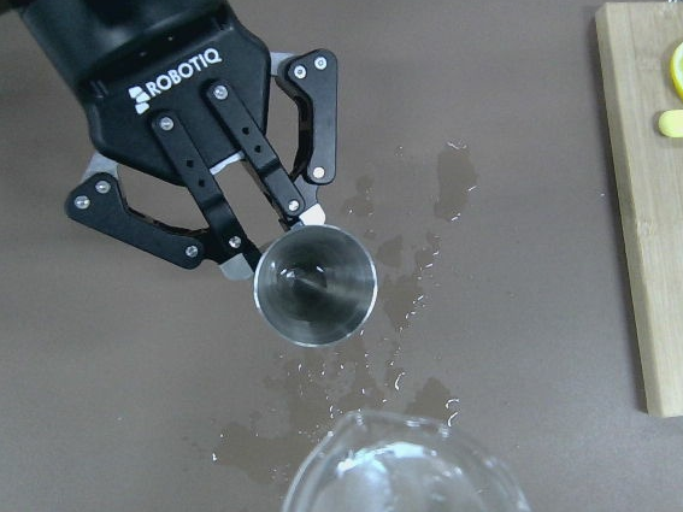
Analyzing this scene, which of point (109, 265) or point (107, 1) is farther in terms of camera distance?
point (109, 265)

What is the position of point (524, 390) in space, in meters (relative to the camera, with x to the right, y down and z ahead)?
(0.139, 0.103, 0.421)

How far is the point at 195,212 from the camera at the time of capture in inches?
16.35

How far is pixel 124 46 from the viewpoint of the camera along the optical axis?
8.48 inches

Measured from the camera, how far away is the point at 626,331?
1.429 ft

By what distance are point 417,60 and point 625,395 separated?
31.0 centimetres

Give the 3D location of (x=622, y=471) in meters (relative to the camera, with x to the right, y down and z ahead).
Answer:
(0.214, 0.164, 0.420)

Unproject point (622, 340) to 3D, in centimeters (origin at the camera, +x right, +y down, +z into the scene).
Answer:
(22.0, 6.6, 43.4)

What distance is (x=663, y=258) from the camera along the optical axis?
1.404 feet

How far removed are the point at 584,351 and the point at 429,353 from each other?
0.404ft

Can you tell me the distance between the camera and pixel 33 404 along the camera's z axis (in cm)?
38.6

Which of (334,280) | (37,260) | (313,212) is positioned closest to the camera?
(334,280)

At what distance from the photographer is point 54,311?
39.6 cm

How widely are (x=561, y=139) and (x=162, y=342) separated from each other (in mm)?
350

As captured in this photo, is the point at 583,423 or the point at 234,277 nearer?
the point at 234,277

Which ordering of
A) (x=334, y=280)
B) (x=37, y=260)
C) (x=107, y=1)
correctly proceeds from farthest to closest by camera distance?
(x=37, y=260)
(x=334, y=280)
(x=107, y=1)

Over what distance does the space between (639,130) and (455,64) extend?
0.507 ft

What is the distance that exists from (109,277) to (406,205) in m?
0.227

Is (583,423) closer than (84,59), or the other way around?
(84,59)

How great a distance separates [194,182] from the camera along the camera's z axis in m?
0.248

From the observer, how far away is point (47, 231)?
0.403 m

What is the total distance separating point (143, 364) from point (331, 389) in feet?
0.444

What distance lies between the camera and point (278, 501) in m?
0.393
